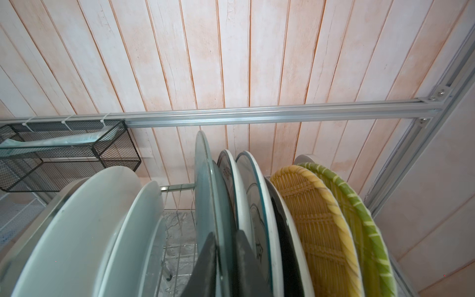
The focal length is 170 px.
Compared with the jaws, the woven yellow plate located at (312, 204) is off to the right.
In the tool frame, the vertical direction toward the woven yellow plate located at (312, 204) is down.
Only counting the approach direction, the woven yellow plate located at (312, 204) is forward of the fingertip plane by 55 mm.
